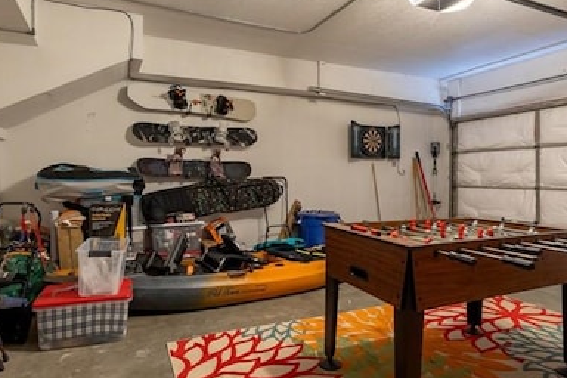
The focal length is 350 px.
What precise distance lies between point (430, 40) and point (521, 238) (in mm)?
3020

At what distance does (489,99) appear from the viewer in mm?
5255

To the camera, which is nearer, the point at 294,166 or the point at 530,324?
the point at 530,324

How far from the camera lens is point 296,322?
115 inches

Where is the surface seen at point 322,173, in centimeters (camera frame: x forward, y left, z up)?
(527, -60, 25)

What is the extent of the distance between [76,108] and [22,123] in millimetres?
525

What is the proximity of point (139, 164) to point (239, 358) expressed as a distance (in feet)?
8.83

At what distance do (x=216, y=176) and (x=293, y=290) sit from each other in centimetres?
174

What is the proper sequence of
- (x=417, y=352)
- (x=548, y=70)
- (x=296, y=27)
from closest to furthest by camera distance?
(x=417, y=352) < (x=296, y=27) < (x=548, y=70)

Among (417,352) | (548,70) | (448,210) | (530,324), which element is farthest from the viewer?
(448,210)

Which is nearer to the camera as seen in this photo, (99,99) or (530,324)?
(530,324)

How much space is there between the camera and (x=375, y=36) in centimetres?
398

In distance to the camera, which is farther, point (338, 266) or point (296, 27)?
point (296, 27)

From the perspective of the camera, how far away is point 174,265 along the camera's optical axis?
11.1 ft

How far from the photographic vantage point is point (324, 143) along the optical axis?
5.27 metres

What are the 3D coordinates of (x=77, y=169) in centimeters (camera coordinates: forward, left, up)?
(357, 208, 21)

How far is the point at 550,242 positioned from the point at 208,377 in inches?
84.1

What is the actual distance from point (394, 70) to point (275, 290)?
12.8 ft

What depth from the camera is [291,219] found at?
5037 millimetres

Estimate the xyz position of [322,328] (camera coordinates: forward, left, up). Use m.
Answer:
(2.80, -0.31, -1.09)

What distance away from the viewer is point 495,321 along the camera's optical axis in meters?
2.94

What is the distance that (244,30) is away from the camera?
12.5 feet

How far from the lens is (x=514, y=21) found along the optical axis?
3.60 meters
